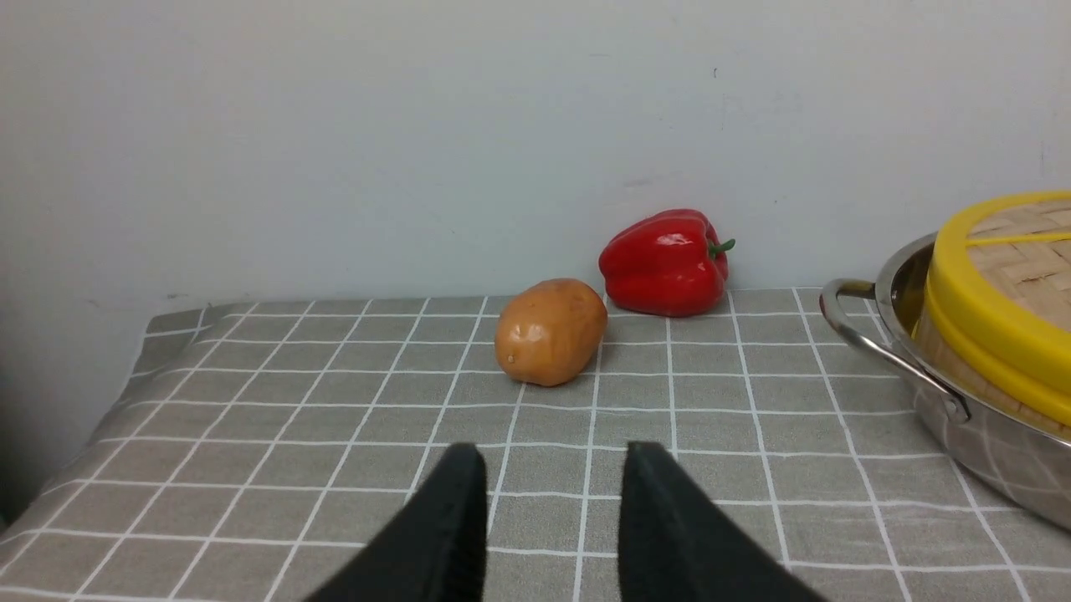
Question: gripper aperture needed for the potato at pixel (550, 333)? Round it.
Answer: The width across the potato at pixel (550, 333) works out to 3 inches.

Question: Depth to the potato at pixel (550, 333), please. Round it.
Answer: The z-distance from the camera to the potato at pixel (550, 333) is 18 inches.

Question: So how far away from us is the pot at pixel (963, 435) in this picture? Round it.
Answer: The distance from the camera to the pot at pixel (963, 435) is 15 inches.

